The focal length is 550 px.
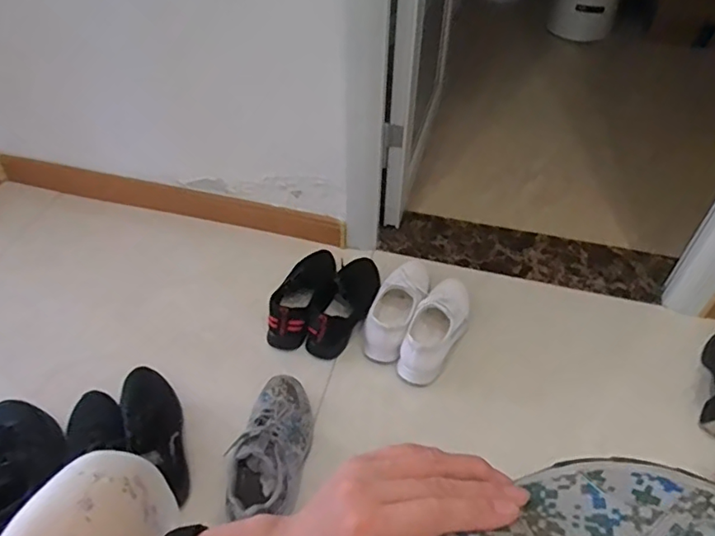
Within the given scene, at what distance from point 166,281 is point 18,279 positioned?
12.25 inches

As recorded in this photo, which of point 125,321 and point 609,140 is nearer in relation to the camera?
point 125,321

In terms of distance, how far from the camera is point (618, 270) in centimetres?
124.4

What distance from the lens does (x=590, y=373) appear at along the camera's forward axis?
1089 millimetres

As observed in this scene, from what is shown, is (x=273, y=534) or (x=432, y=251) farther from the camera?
(x=432, y=251)

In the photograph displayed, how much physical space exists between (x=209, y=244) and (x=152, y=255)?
0.131 metres

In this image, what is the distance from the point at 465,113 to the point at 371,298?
2.881 ft

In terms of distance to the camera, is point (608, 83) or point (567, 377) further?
point (608, 83)

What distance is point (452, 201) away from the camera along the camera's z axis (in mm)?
1483

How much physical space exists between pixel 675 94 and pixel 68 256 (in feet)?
6.833

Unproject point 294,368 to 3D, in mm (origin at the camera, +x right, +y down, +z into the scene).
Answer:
(-119, 191, 1056)

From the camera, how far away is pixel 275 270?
3.943 feet

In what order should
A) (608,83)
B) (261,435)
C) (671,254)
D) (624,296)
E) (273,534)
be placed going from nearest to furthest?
1. (273,534)
2. (261,435)
3. (624,296)
4. (671,254)
5. (608,83)

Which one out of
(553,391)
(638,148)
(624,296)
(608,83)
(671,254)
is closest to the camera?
(553,391)

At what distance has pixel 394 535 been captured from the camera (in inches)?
11.52

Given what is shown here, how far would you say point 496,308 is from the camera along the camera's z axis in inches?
46.17

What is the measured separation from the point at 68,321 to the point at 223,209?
415 millimetres

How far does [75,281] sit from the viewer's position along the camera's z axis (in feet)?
3.971

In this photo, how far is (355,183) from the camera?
1.176 meters

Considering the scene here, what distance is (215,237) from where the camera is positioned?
4.315 feet

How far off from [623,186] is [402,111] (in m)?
0.786

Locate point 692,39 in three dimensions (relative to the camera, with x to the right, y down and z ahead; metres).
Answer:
(1.293, -0.884, 2.144)

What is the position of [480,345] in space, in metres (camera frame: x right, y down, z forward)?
(0.249, 0.156, 1.129)
